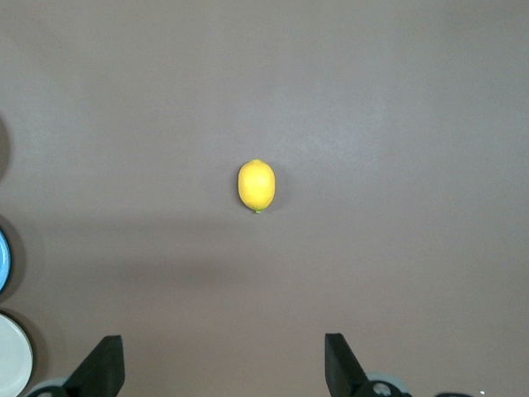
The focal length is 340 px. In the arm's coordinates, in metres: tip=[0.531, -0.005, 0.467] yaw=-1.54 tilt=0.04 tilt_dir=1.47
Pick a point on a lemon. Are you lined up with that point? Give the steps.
Lemon: pixel (256, 177)
Going straight down, the gripper lands at: (249, 218)
Gap right in the picture ≈ 0.013 m
Gap up in the picture ≈ 0.075 m
Picture right, in the arm's axes = (cos(yaw), sin(yaw)) = (cos(-1.54), sin(-1.54)) = (0.031, -1.000)
Picture up, in the arm's axes = (-sin(yaw), cos(yaw)) = (1.000, 0.031)
Move = gap right × picture right + gap up × picture up = 0.013 × (0.031, -1.000) + 0.075 × (1.000, 0.031) = (0.075, -0.011) m
Goal = tip + move = (0.531, -0.005) + (0.075, -0.011) = (0.606, -0.016) m
Distance to move = √(0.075² + (-0.011)²) = 0.076 m
Lined up (within 0.02 m)? 0.076 ≥ 0.02, so no
